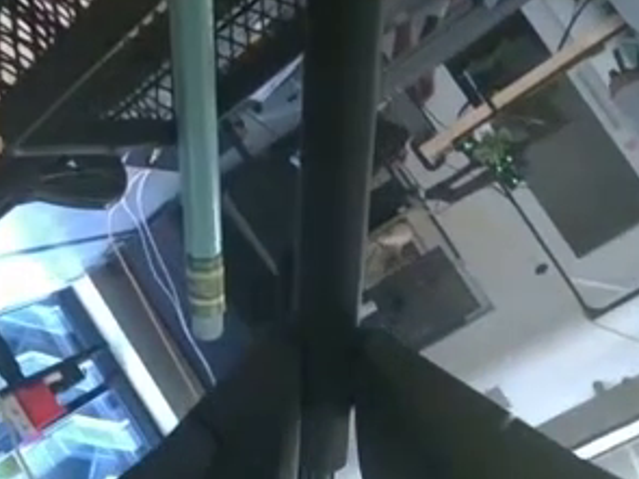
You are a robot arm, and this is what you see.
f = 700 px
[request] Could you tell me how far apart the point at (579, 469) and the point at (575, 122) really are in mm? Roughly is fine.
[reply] 3678 millimeters
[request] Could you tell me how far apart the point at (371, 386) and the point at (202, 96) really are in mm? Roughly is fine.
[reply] 61 millimeters
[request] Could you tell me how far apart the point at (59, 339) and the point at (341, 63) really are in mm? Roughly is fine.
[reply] 4161 millimeters
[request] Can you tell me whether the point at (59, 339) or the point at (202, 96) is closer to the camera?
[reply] the point at (202, 96)
